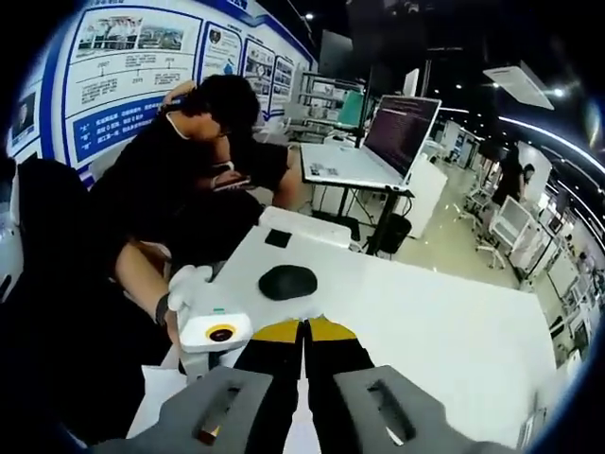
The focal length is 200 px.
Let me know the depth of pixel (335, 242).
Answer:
It's about 46.2 centimeters away.
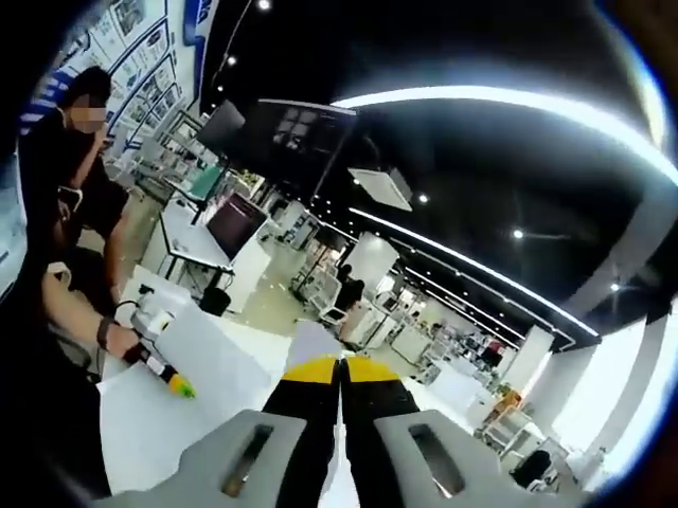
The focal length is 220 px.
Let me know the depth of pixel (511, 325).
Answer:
It's about 446.6 centimeters away.
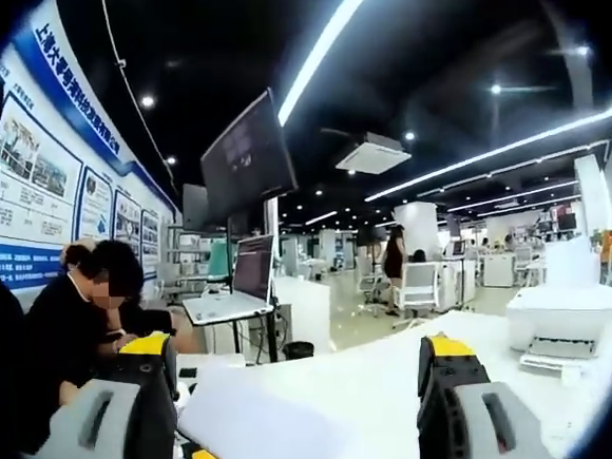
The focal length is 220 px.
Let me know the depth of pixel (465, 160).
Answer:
It's about 326.6 centimeters away.
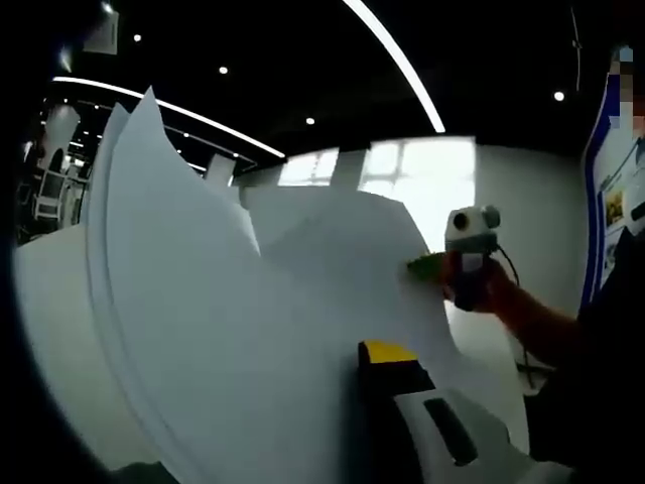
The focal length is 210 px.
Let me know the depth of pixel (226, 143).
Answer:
It's about 437.5 centimeters away.
